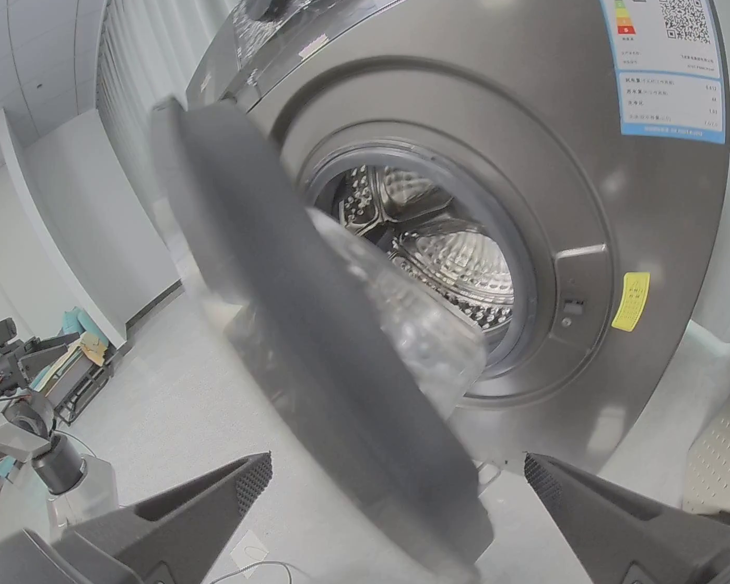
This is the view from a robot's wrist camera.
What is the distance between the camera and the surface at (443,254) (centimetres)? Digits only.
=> 59.3
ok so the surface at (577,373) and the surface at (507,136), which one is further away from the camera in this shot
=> surface at (577,373)
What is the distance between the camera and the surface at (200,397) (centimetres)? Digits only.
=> 110.6
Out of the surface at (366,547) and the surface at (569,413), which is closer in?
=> surface at (569,413)
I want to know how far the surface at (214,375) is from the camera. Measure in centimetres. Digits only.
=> 121.8
